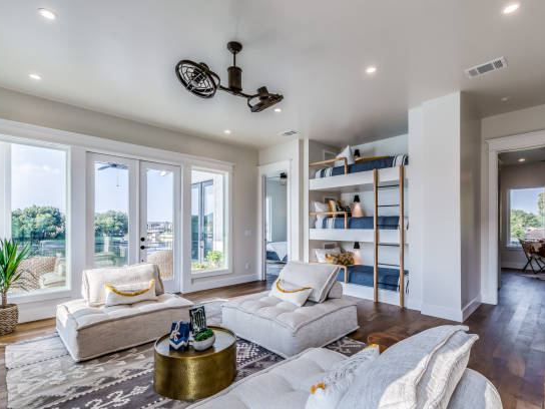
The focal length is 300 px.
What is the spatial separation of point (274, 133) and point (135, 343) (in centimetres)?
391

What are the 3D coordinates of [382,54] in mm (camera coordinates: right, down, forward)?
(1069, -1456, 2936)

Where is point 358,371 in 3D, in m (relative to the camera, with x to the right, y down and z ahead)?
(0.34, 0.66, 1.19)

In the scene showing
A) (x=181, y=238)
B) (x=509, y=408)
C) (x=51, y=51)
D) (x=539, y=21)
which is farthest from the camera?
(x=181, y=238)

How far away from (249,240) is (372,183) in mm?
2807

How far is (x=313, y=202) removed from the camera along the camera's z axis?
5.84m

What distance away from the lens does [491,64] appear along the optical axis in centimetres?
304

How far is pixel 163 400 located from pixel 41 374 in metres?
1.18

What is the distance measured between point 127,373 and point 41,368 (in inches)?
30.6

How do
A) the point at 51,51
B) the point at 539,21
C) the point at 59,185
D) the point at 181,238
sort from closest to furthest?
the point at 539,21
the point at 51,51
the point at 59,185
the point at 181,238

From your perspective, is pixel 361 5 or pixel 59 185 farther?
pixel 59 185

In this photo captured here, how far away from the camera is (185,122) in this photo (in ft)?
16.2

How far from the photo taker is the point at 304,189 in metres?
5.83

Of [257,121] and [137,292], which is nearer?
[137,292]

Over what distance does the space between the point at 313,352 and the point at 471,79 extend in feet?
11.1

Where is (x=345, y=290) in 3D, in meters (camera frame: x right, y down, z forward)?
(1.25, 1.47, 5.19)

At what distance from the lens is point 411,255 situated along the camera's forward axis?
4315 mm

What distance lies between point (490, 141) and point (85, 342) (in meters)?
5.65

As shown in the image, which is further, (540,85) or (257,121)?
(257,121)

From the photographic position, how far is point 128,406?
2.03 metres

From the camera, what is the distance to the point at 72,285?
4.17 meters

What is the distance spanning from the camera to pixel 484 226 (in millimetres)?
4513

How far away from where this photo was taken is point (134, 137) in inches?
191
